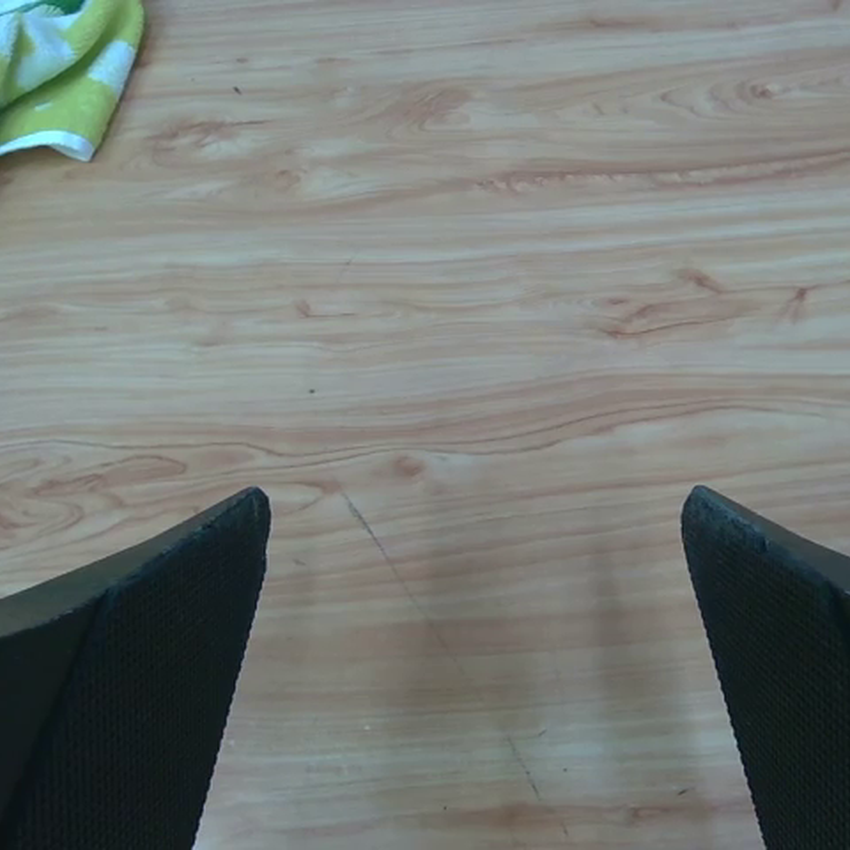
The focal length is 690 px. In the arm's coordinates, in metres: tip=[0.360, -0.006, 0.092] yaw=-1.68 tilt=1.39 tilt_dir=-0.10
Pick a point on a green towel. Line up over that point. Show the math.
Green towel: at (34, 78)
Spot straight below the gripper: (486, 611)
Gap right in the picture ≈ -0.209 m
Gap up in the picture ≈ 0.239 m
Picture right, in the arm's axes = (cos(yaw), sin(yaw)) = (cos(-1.68), sin(-1.68)) = (-0.109, -0.994)
Picture up, in the arm's axes = (-sin(yaw), cos(yaw)) = (0.994, -0.109)
Move = gap right × picture right + gap up × picture up = -0.209 × (-0.109, -0.994) + 0.239 × (0.994, -0.109) = (0.260, 0.182) m
Target = tip + move = (0.360, -0.006) + (0.260, 0.182) = (0.620, 0.176) m
Distance to move = √(0.260² + 0.182²) = 0.317 m
Already lined up (within 0.02 m)? 0.317 ≥ 0.02, so no
